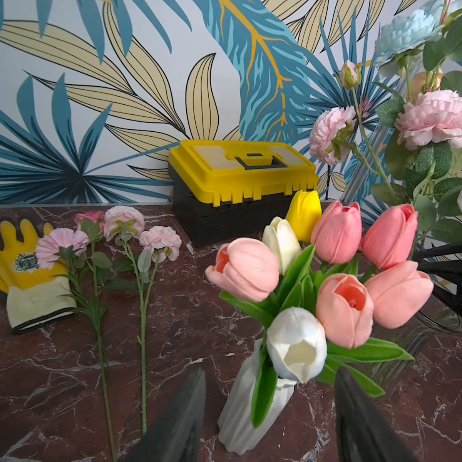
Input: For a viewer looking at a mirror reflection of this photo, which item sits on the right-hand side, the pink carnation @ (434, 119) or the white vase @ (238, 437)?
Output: the white vase
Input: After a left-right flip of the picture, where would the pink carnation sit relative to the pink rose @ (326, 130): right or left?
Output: left
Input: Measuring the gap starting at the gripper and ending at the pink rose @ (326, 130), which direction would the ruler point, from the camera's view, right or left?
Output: right
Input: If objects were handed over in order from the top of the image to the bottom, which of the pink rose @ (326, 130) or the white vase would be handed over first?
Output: the pink rose
